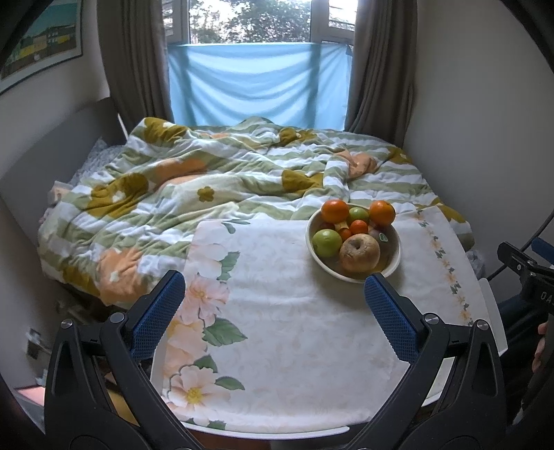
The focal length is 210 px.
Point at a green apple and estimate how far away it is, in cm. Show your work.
Location: (325, 241)
Endpoints: (313, 249), (340, 236)
Span in pixels = √((340 − 313)² + (249 − 236)²) = 30 px
Real span ≈ 5.3 cm
Depth = focal length × real span ÷ span in pixels = 210 × 5.3 ÷ 30 = 37.1 cm
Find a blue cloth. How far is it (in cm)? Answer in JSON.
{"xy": [297, 85], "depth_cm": 131.9}
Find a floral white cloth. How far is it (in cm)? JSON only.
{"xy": [272, 344], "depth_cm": 27.8}
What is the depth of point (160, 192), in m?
0.79
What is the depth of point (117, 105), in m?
1.07
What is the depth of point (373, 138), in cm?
126.4
